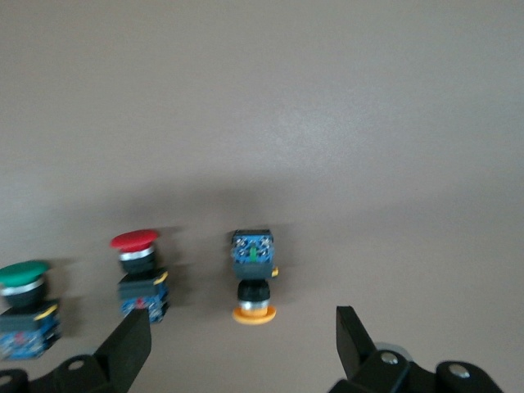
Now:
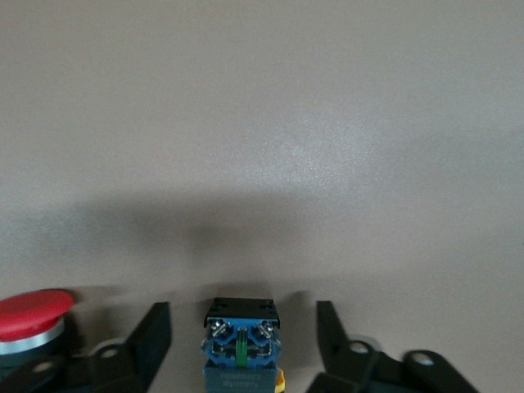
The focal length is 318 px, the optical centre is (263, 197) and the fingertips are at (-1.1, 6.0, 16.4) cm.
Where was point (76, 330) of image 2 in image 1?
[158, 251]
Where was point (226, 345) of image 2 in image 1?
[244, 251]
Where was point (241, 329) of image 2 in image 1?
[252, 242]
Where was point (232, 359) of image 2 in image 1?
[248, 257]
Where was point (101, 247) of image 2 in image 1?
[169, 204]
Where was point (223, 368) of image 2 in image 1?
[243, 263]
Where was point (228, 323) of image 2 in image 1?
[245, 239]
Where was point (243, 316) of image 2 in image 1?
[253, 234]
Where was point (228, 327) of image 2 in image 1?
[245, 241]
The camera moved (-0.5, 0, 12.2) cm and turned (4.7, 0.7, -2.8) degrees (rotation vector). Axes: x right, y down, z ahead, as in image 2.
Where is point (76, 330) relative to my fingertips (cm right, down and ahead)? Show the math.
Same point in image 1: (158, 251)
Lens distortion: small
Corrected for the turn = (158, 251) rotated by (-4.7, -0.7, 2.8) degrees = (149, 273)
Parallax in x = 149 − 76 = 73 px
Pixels from centre = 149 − 263 = -114 px
Depth = (focal length × move right − pixels from centre × move ahead) / parallax = (318 × (-0.5) − (-114) × 12.2) / 73 = (-159 − (-1390.8)) / 73 = 1231.8 / 73 = 16.9 cm
Right of the camera = (x − centre x) × depth / focal length = (76 − 263) × 16.9 / 318 = -9.9 cm
Down from the camera = (y − centre y) × depth / focal length = (330 − 197) × 16.9 / 318 = 7.1 cm
Offset = (right, down, depth) − fingertips = (-9.9, 7.1, 16.9) − (-1.1, 6.0, 16.4) = (-8.8, 1.1, 0.5) cm
If I closed now, would that point be between the fingertips? no
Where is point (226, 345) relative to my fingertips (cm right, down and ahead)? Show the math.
Same point in image 1: (244, 251)
Lens distortion: small
Corrected for the turn = (244, 251) rotated by (-4.7, -0.7, 2.8) degrees = (236, 277)
Parallax in y = 277 − 345 = -68 px
Pixels from centre = 277 − 197 = 80 px
Depth = (focal length × move down − pixels from centre × move ahead) / parallax = (318 × 0 − 80 × 12.2) / (-68) = (0 − 976) / (-68) = -976 / (-68) = 14.4 cm
Right of the camera = (x − centre x) × depth / focal length = (226 − 263) × 14.4 / 318 = -1.7 cm
Down from the camera = (y − centre y) × depth / focal length = (345 − 197) × 14.4 / 318 = 6.7 cm
Offset = (right, down, depth) − fingertips = (-1.7, 6.7, 14.4) − (-1.1, 6.0, 16.4) = (-0.6, 0.7, -2.0) cm
If I closed now, would that point be between the fingertips? yes
